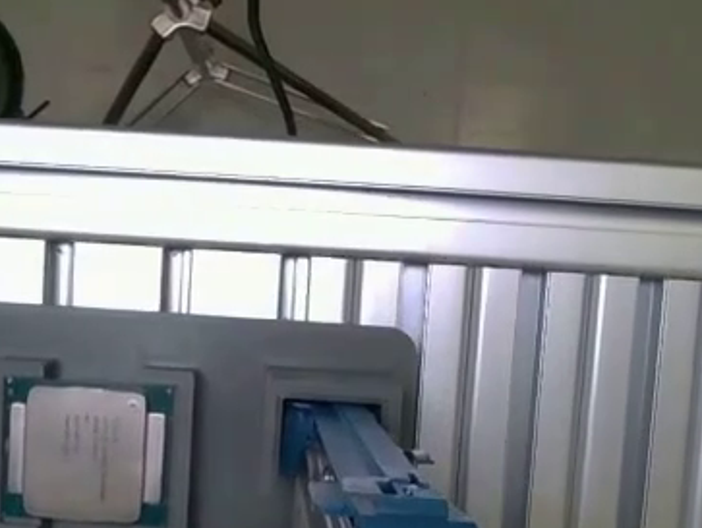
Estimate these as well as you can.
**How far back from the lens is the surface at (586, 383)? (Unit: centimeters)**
26.3

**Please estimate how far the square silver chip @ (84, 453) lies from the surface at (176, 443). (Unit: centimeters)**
2.8

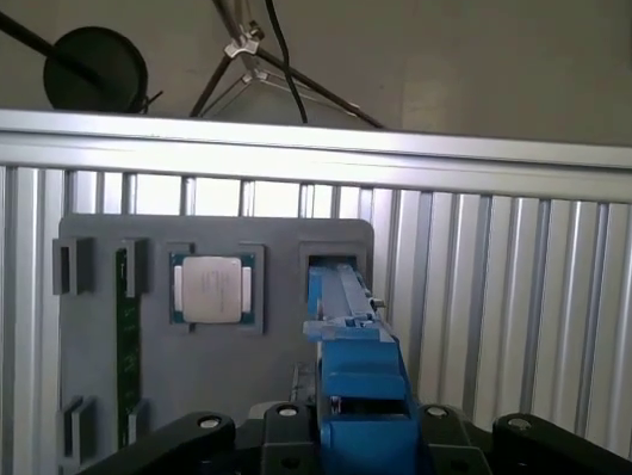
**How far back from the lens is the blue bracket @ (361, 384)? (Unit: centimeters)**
11.8

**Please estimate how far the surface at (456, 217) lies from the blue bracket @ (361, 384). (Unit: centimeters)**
22.3

